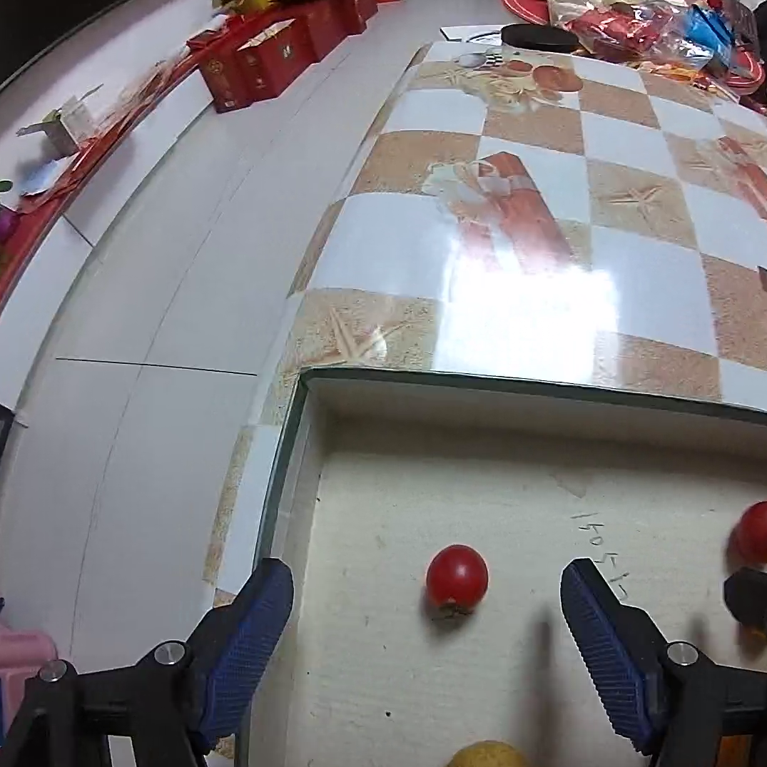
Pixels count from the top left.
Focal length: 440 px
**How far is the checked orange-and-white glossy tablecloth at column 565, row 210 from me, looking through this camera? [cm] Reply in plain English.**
The checked orange-and-white glossy tablecloth at column 565, row 210 has a depth from the camera of 19.4 cm.

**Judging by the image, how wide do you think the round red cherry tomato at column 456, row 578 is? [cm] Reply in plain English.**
The round red cherry tomato at column 456, row 578 is approximately 1.9 cm in width.

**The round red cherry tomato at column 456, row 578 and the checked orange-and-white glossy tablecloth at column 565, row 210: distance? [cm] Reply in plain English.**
The distance from the round red cherry tomato at column 456, row 578 to the checked orange-and-white glossy tablecloth at column 565, row 210 is 18.4 cm.

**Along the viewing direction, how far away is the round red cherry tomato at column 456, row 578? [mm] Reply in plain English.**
From the viewpoint of this photo, the round red cherry tomato at column 456, row 578 is 125 mm away.

